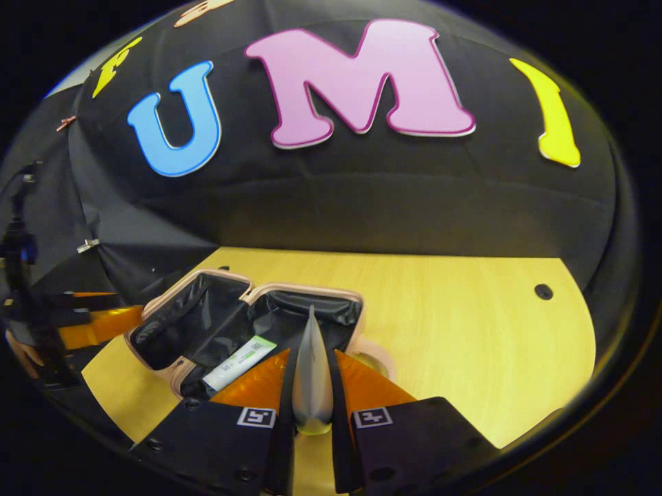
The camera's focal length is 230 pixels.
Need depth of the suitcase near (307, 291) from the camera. 38.4 cm.
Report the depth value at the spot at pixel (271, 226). 55.4 cm.
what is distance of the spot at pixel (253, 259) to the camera 63.6 cm.
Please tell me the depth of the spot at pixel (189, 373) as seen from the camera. 24.5 cm.
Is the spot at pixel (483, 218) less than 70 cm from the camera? Yes.
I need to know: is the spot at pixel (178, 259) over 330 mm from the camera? Yes.
